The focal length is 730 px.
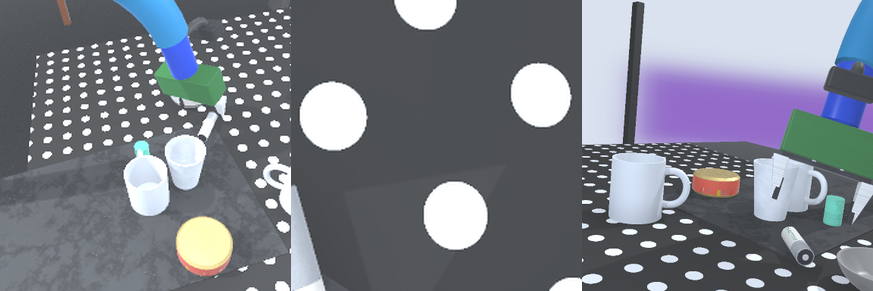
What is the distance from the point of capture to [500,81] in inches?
8.56

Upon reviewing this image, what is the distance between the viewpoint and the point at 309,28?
199 mm

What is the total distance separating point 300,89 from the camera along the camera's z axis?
0.196 m

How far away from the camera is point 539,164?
0.719ft

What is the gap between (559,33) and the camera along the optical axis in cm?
22.6
